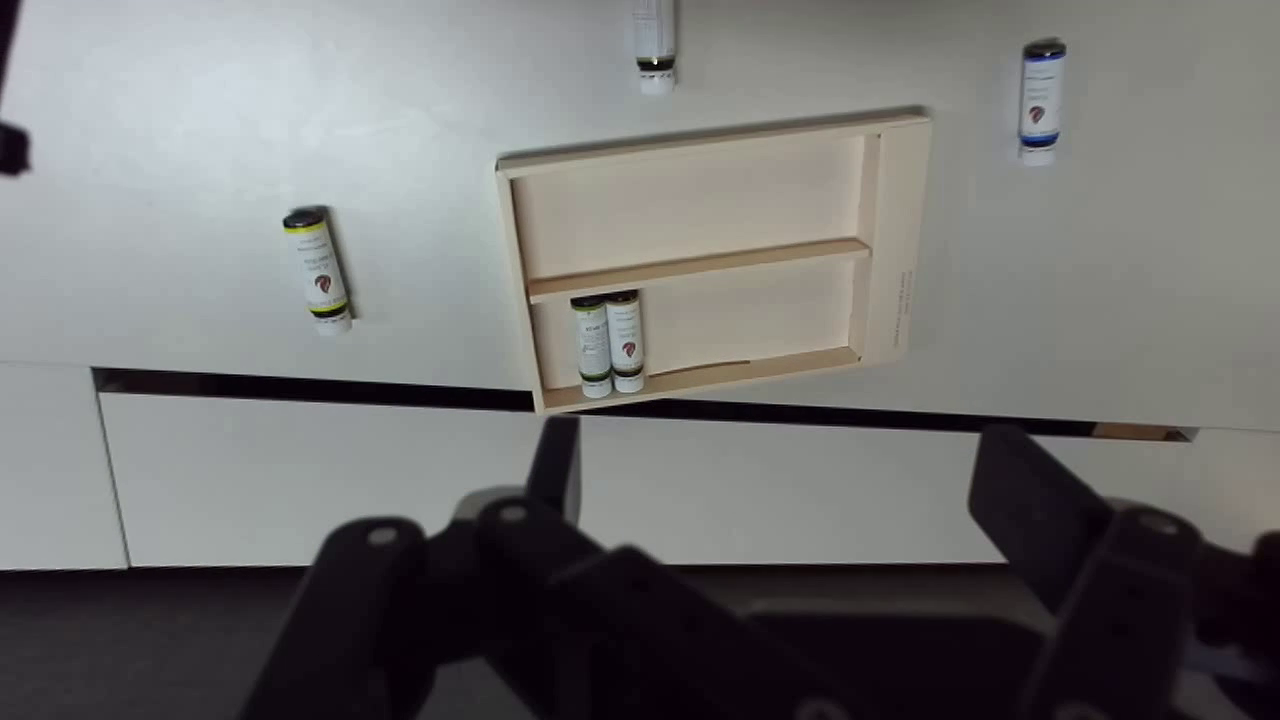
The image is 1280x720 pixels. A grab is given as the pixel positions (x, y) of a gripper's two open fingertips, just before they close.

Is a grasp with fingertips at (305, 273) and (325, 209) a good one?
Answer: No

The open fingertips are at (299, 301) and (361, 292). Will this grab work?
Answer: Yes

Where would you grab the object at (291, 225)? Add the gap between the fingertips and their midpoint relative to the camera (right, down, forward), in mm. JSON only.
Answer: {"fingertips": [[289, 277], [359, 267]], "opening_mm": 43, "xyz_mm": [-206, -59, 473]}

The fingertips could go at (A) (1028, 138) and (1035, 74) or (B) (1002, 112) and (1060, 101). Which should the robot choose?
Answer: B

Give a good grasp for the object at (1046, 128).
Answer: [[994, 86], [1066, 120]]

